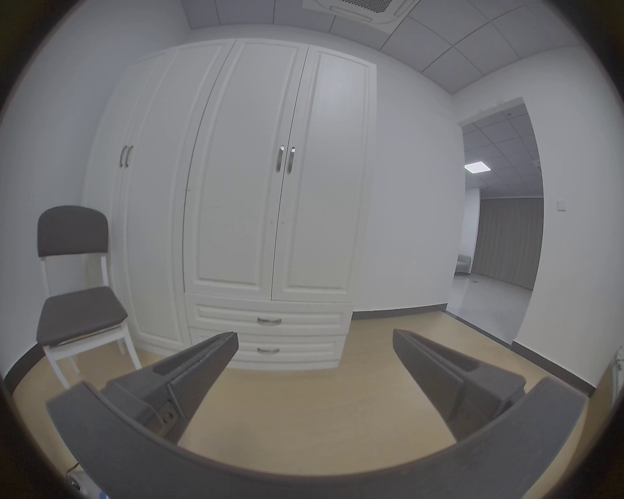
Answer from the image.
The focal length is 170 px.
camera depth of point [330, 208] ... 0.703 metres
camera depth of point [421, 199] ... 1.404 metres
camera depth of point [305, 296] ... 0.743 metres
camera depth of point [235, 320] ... 0.691 metres
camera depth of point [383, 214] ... 1.350 metres
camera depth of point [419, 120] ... 1.282 metres
